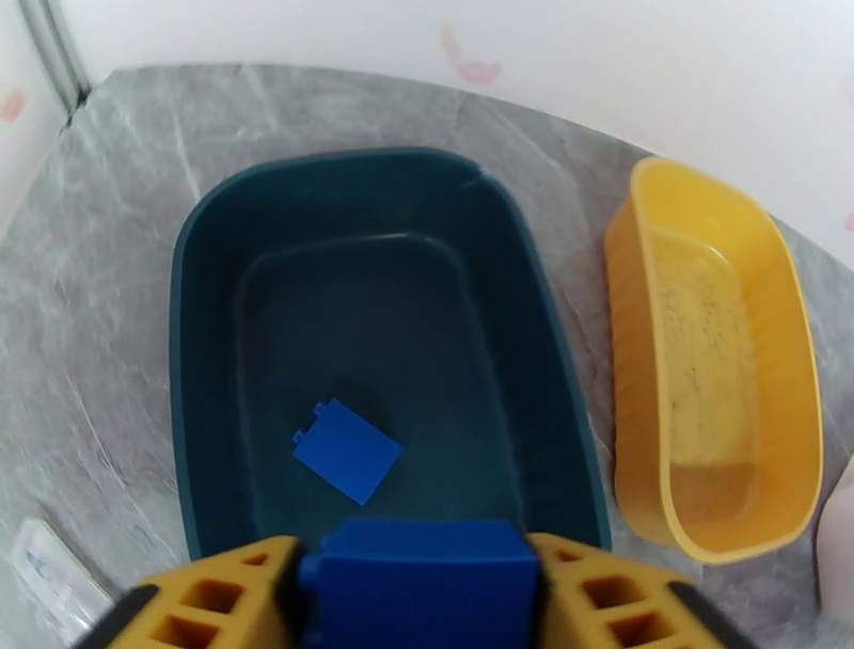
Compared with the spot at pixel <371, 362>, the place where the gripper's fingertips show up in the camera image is lower.
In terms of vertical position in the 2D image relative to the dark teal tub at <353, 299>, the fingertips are further down.
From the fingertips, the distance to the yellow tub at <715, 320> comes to 0.30m.
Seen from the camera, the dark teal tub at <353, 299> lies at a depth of 0.25m.
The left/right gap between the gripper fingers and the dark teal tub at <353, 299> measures 0.03m left.
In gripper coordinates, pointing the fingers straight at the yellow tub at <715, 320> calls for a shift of 0.22m right and 0.03m down.
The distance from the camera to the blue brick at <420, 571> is 0.06m.
